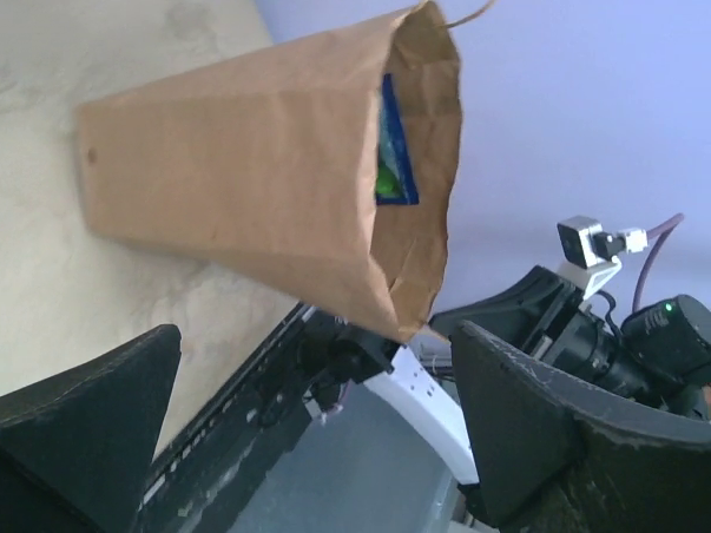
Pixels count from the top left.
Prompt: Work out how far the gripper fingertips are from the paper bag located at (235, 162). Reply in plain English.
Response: Measured from the fingertips, the paper bag is 206 mm away.

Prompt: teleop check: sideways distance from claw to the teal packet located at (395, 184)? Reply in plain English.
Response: The lateral move that lines the hand up with the teal packet is 72 mm right.

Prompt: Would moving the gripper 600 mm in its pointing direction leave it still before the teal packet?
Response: No

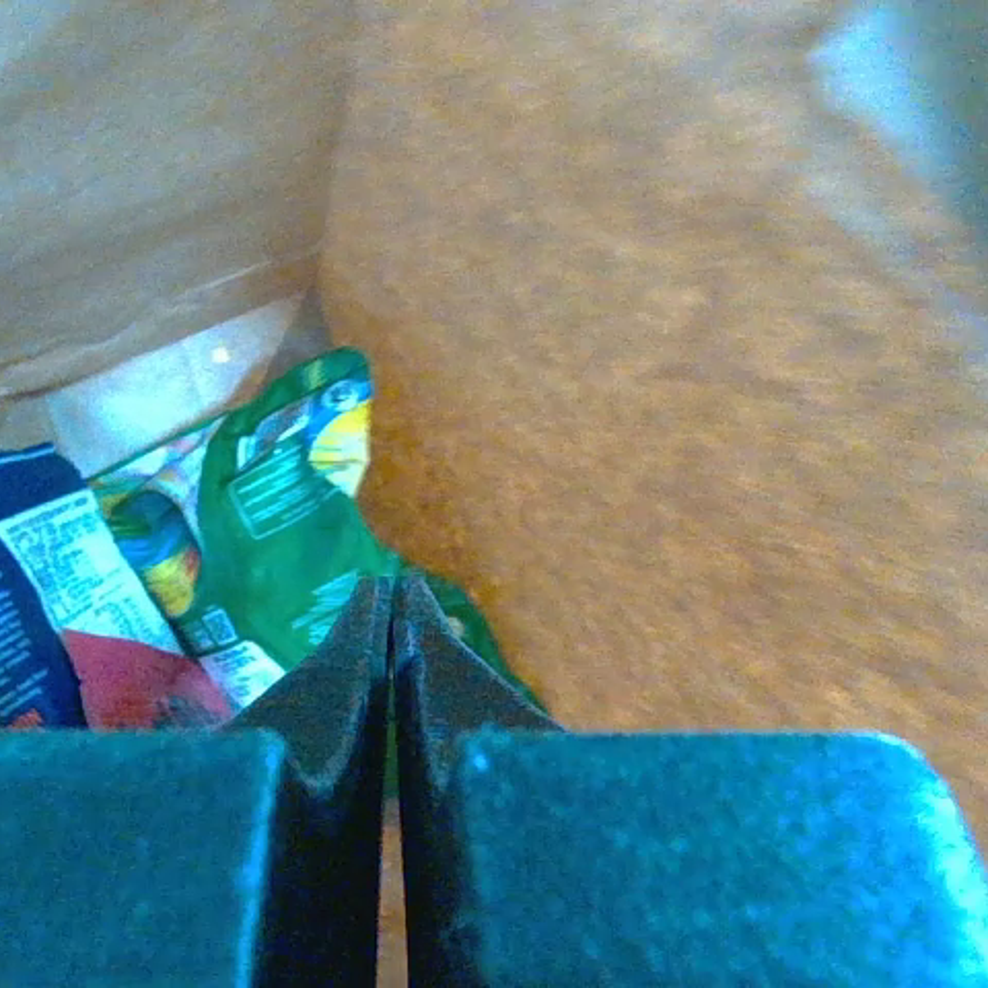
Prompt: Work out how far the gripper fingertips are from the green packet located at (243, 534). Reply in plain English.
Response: Measured from the fingertips, the green packet located at (243, 534) is 120 mm away.

